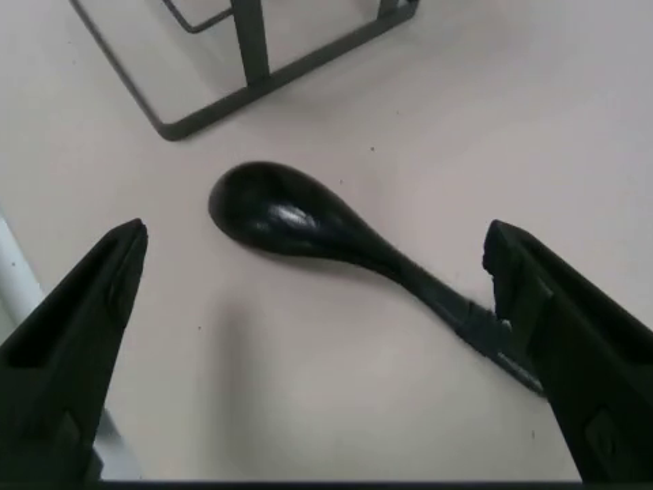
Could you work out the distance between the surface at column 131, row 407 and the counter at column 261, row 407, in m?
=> 0.049 m.
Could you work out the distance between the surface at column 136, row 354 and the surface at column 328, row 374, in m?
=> 0.076 m.
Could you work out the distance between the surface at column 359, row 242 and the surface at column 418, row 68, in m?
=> 0.114 m.
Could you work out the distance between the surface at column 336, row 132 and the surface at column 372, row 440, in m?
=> 0.136 m.
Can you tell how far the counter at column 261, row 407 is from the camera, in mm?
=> 168 mm.
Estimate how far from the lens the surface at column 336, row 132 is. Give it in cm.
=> 21.5 cm.
